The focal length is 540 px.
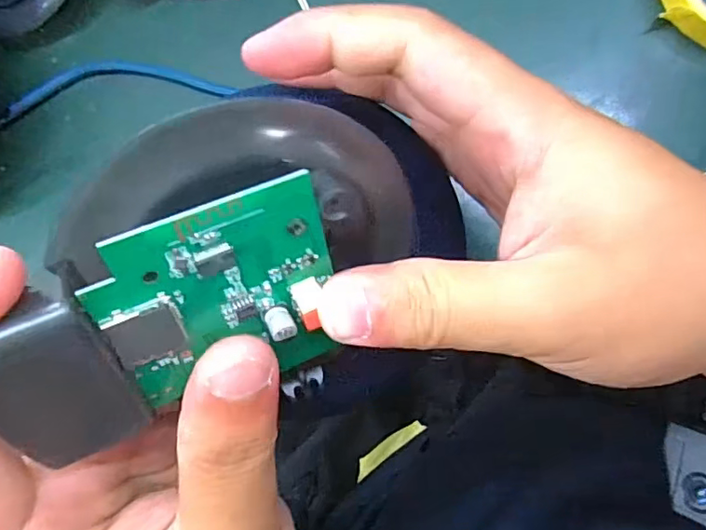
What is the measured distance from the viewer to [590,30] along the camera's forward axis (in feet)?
0.89

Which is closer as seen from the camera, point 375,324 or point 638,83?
point 375,324

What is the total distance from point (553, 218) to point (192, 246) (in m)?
0.09

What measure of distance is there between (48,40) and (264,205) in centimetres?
24.9

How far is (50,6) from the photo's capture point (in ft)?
0.95

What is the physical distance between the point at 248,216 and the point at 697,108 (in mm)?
260

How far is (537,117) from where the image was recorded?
133 mm

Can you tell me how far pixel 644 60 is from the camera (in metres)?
0.27

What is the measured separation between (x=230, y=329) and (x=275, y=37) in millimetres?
78

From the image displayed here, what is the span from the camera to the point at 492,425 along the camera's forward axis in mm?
356

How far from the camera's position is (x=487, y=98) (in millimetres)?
135

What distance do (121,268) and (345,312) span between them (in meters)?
0.05

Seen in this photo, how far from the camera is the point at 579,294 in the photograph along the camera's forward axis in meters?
0.13

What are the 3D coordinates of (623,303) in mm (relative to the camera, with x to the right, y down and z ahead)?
(67, 9, 127)

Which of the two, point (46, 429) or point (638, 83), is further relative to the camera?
point (638, 83)

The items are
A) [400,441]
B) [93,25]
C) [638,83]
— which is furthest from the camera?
[400,441]

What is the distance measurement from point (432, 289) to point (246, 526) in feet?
0.26

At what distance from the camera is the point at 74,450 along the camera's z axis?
13.9 centimetres

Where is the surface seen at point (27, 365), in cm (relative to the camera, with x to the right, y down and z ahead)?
(-6.7, 2.1, 12.4)

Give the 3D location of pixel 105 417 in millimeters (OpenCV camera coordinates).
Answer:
(-57, 36, 138)

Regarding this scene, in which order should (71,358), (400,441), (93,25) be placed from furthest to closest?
(400,441)
(93,25)
(71,358)

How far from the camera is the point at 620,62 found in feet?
0.89

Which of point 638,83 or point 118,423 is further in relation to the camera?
point 638,83
